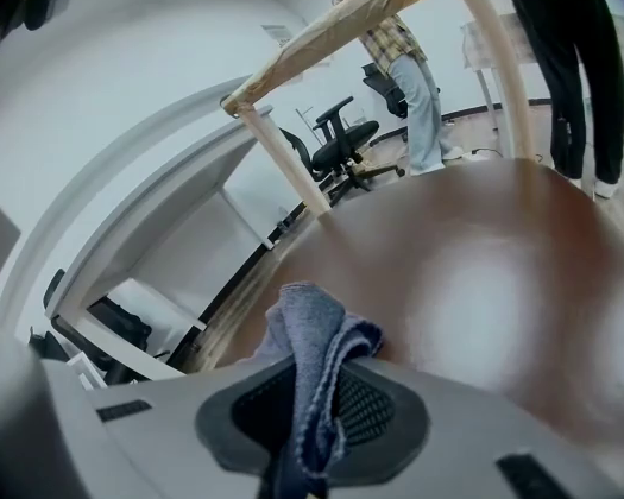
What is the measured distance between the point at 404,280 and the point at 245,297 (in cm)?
126.7

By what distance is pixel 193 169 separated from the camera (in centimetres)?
46.8

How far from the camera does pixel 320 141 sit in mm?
1597

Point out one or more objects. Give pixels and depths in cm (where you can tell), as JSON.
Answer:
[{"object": "glossy seat", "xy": [508, 284]}, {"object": "cloth", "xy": [307, 332], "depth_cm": 8.6}]

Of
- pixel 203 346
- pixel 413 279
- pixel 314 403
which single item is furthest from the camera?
pixel 203 346

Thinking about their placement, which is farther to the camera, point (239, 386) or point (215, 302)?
point (215, 302)

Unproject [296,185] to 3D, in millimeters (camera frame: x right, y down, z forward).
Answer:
(-27, -110, 306)

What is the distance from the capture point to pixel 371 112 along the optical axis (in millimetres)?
2284

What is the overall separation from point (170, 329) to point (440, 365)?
5.484 ft

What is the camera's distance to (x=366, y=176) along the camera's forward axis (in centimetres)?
127.2

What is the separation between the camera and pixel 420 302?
0.338 feet

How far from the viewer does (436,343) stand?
0.258 ft

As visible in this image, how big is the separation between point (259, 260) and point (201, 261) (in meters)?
0.48

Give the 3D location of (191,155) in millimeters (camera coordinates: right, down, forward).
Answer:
(-350, -280, 448)

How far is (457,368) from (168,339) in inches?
67.61

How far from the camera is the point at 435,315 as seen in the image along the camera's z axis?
0.09m

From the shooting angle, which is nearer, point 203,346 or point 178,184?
point 178,184

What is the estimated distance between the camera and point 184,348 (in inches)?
45.83
